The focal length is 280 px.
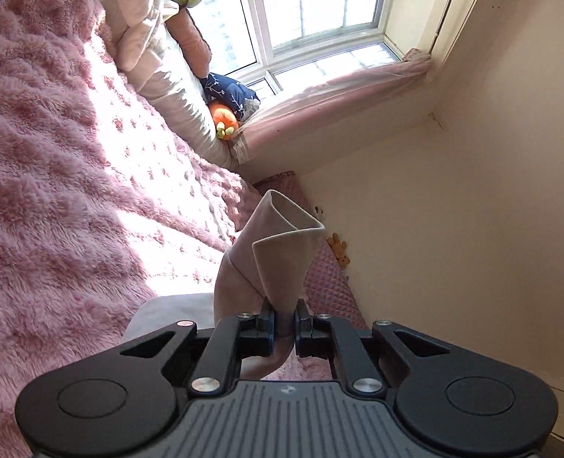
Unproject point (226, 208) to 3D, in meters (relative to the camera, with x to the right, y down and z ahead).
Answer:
(-0.279, -0.104, 1.379)

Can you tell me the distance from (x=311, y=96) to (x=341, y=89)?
194 mm

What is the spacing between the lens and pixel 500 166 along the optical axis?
187.5 cm

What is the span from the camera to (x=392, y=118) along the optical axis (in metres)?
2.100

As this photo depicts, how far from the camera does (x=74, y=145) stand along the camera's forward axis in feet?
1.053

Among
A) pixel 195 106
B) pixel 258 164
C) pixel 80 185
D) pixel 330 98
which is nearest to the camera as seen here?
pixel 80 185

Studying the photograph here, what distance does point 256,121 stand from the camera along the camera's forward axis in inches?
59.32

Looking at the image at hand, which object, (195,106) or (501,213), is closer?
(195,106)

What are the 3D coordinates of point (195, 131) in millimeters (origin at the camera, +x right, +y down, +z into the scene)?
(-397, -447, 1168)

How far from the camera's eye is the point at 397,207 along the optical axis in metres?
2.353

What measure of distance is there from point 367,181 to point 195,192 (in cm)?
185.6

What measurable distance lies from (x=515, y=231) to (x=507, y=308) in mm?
766

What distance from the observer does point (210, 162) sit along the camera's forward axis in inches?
56.76

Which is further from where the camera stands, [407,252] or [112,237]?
[407,252]

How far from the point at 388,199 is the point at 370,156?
0.445 meters

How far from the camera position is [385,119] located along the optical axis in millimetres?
2064

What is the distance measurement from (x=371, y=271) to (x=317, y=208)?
28.61 inches

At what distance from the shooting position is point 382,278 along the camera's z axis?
2.263m

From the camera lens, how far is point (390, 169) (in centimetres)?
241.8

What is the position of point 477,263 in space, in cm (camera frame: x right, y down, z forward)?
(186.1, 30.8, 213.4)

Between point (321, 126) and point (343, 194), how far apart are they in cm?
92.1

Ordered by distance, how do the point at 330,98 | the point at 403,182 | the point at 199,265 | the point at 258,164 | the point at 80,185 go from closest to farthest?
the point at 80,185 → the point at 199,265 → the point at 330,98 → the point at 258,164 → the point at 403,182
